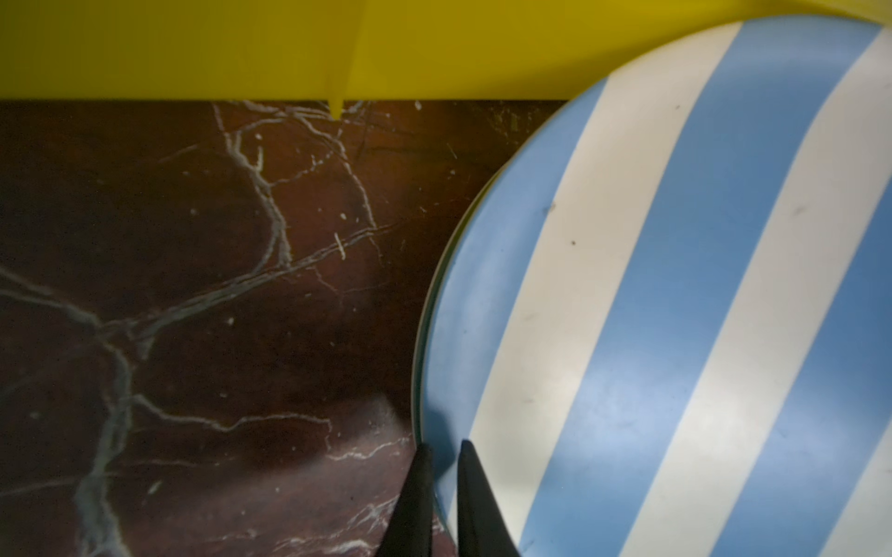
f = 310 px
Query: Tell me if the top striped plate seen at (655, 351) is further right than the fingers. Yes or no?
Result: yes
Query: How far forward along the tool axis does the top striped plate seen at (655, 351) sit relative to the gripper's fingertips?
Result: around 20 mm
